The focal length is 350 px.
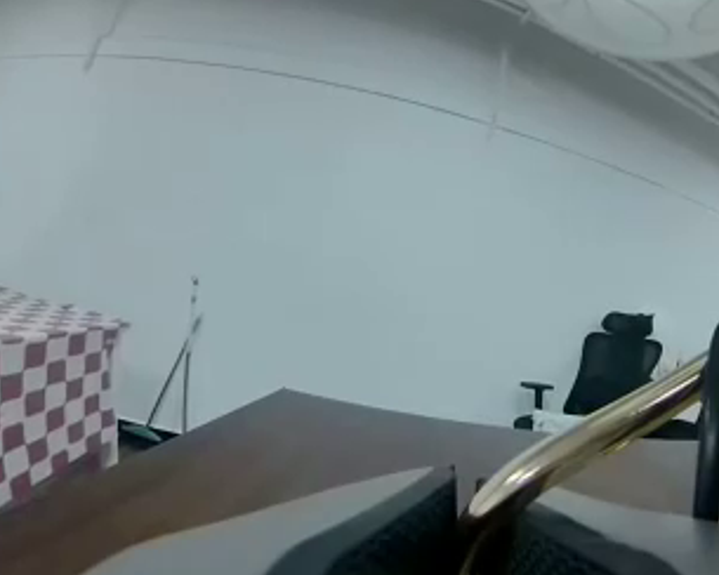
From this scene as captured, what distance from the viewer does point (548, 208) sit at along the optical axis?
6.041ft

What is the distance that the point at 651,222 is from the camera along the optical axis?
1825 millimetres

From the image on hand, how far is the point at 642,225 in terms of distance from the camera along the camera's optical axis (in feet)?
5.989

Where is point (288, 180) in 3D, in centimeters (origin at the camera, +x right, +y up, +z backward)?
(-37.9, 54.9, -186.2)

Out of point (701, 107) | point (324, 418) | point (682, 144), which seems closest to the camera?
point (324, 418)

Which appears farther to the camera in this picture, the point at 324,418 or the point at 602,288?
the point at 602,288

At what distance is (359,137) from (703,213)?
8.417 ft

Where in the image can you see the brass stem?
(510, 496)

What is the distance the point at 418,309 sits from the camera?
186.2 centimetres

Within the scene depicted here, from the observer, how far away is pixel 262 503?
1.235ft

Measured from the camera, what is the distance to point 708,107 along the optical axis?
56.03 inches

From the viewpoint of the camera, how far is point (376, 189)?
1.856 m

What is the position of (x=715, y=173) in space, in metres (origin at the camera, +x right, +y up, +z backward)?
(2.746, 0.957, -1.813)

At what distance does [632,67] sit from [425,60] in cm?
127.0

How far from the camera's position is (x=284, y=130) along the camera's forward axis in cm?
185.7

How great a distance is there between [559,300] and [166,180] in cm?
229.0

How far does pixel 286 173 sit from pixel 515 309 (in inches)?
56.84

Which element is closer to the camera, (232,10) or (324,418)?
(324,418)
